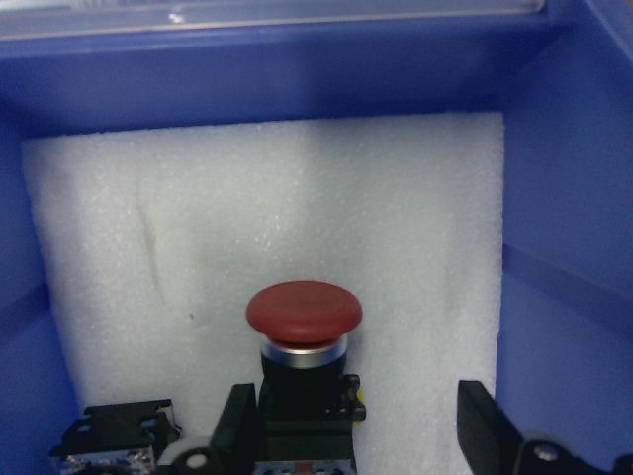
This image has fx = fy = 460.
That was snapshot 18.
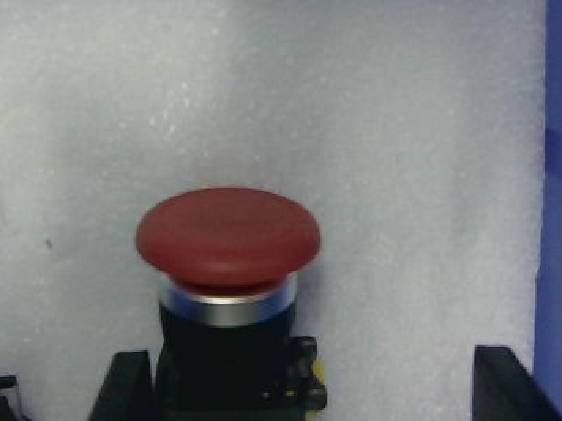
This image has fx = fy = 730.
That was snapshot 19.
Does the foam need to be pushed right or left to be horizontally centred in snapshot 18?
right
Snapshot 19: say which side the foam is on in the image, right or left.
left
